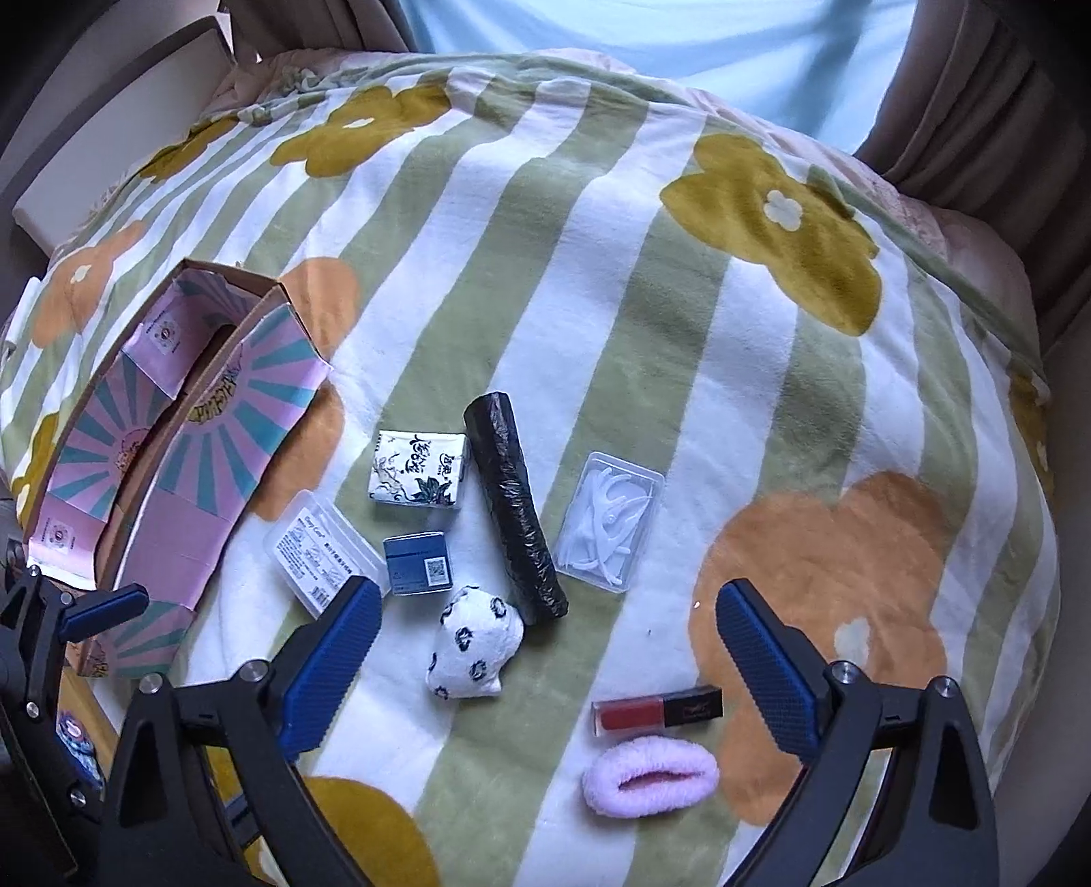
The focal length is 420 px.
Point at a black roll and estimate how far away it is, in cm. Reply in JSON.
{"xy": [490, 420], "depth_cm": 25.9}
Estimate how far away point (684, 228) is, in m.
0.296
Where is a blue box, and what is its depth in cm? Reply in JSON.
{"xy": [418, 565], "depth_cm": 22.8}
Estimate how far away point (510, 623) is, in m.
0.227
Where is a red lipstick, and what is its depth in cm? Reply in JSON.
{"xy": [702, 703], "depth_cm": 21.2}
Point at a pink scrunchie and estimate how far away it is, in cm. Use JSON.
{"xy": [649, 774], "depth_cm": 18.1}
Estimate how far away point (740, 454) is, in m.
0.271
